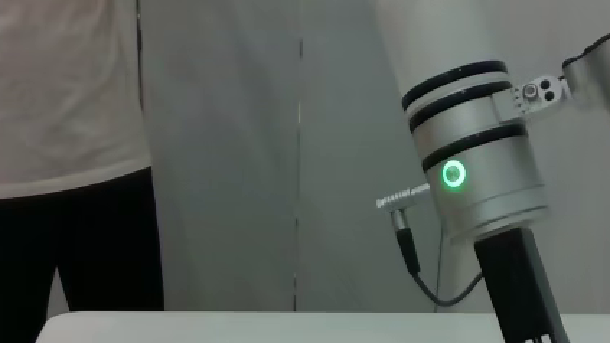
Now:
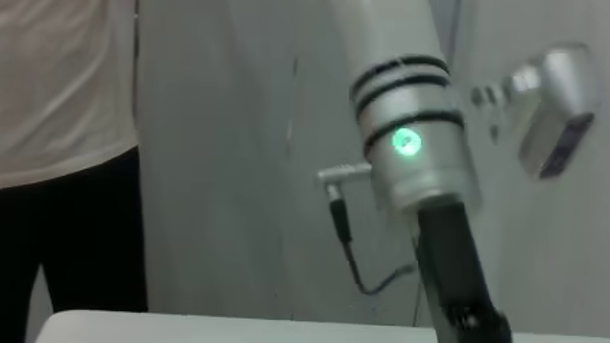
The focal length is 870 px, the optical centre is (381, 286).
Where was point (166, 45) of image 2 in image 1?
[171, 38]
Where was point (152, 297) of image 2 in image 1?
[168, 293]
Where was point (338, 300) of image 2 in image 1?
[358, 287]
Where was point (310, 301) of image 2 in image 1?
[331, 289]
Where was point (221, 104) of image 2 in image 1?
[229, 95]
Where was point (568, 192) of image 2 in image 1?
[583, 165]
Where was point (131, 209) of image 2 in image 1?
[142, 207]
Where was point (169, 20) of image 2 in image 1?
[172, 13]
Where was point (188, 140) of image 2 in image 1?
[198, 133]
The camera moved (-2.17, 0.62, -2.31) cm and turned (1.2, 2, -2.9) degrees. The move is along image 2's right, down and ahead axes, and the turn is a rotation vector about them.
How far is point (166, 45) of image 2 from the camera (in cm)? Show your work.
Match in image 1: (171, 38)
Lens distortion: small
Corrected for the turn = (171, 38) rotated by (-1.2, -2, 2.9) degrees = (152, 44)
Shift in x = 152 - 166 = -14 px
Pixels from centre = 152 - 381 = -229 px
Depth = (focal length × move right - pixels from centre × move ahead) / shift = (870 × (-2.17) - (-229) × (-2.31)) / (-14) = (-1887.9 - 528.99) / (-14) = -2416.89 / (-14) = 172.6 cm
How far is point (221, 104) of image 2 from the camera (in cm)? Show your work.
Match in image 1: (229, 95)
Lens distortion: small
Corrected for the turn = (229, 95) rotated by (-1.2, -2, 2.9) degrees = (208, 105)
Shift in x = 208 - 221 = -13 px
Pixels from centre = 208 - 381 = -173 px
Depth = (focal length × move right - pixels from centre × move ahead) / shift = (870 × (-2.17) - (-173) × (-2.31)) / (-13) = (-1887.9 - 399.63) / (-13) = -2287.53 / (-13) = 176.0 cm
